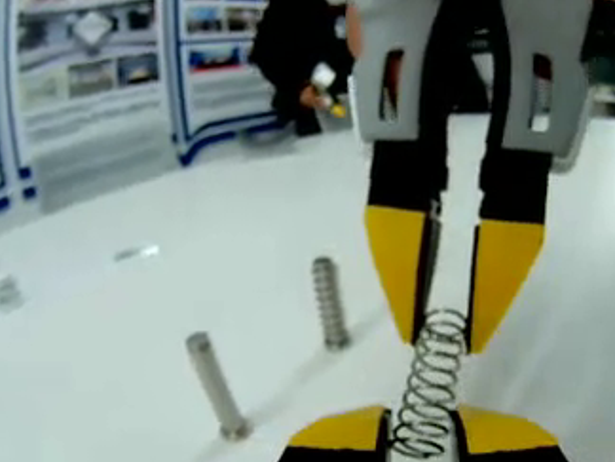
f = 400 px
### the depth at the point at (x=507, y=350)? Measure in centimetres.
Depth: 20.3cm.

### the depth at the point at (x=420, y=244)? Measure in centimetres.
Around 12.0cm.

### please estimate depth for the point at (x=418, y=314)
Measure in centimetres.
12.6cm from the camera.

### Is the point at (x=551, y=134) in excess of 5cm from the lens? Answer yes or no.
yes

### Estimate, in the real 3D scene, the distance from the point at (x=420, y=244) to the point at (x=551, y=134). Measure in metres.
~0.053m

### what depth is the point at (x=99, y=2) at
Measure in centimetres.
Roughly 167.9cm from the viewpoint.

